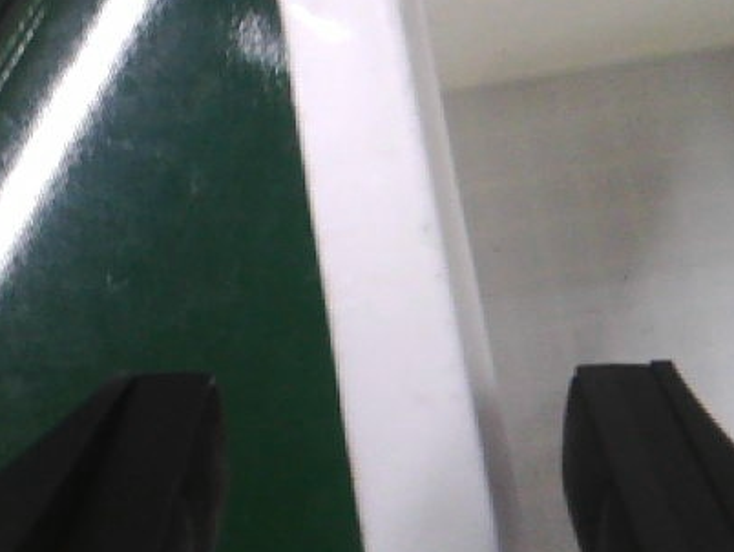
The surface at column 501, row 333 lies at a distance from the surface at column 64, row 291 of about 15.3 cm.
Looking through the camera, the surface at column 64, row 291 is about 32.3 cm away.
From the viewpoint of this photo, the surface at column 117, row 286 is 32.3 cm away.
From where the picture was taken, the surface at column 501, row 333 is about 31.9 cm away.
As the crow flies, the surface at column 117, row 286 to the surface at column 55, row 167 is 4.9 cm.
